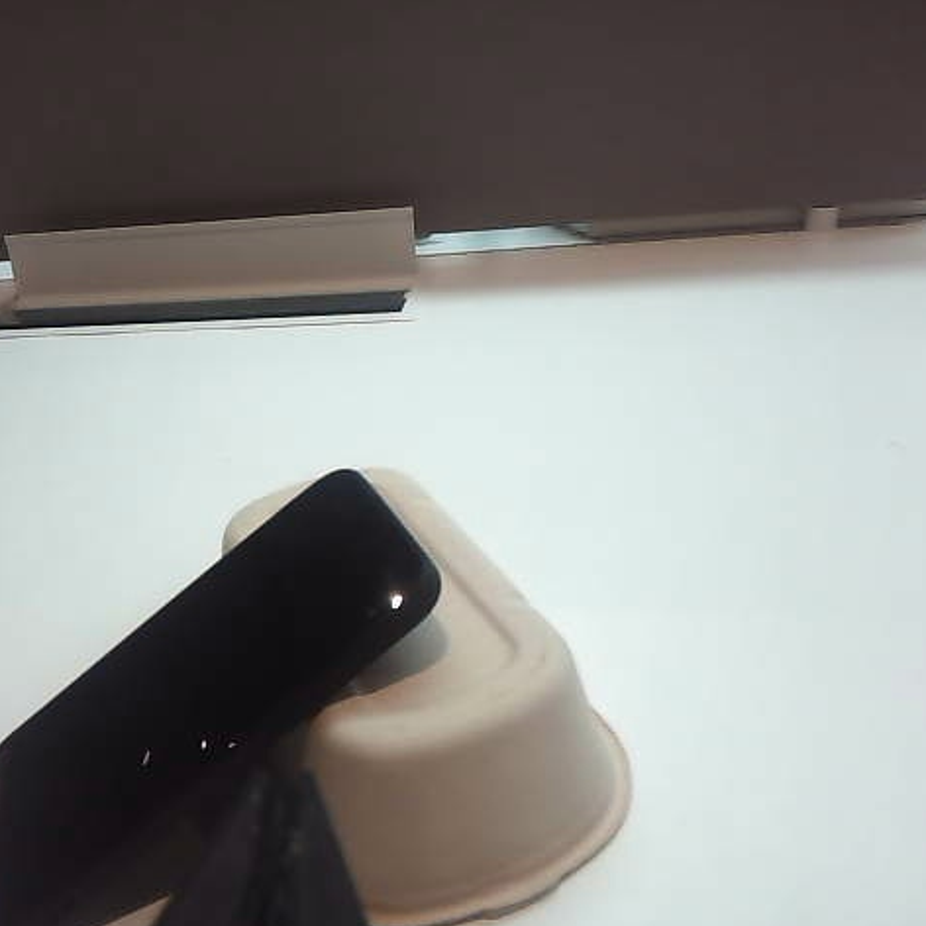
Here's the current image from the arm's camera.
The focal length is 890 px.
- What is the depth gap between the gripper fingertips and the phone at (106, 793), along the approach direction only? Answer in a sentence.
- The approach depth from the fingertips to the phone at (106, 793) is about 106 millimetres.
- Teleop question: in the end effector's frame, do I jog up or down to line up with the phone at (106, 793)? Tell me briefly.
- It's down in the gripper's frame.
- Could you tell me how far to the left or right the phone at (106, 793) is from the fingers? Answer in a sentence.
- The left/right displacement of the phone at (106, 793) relative to the tool tip is 69 millimetres to the left.
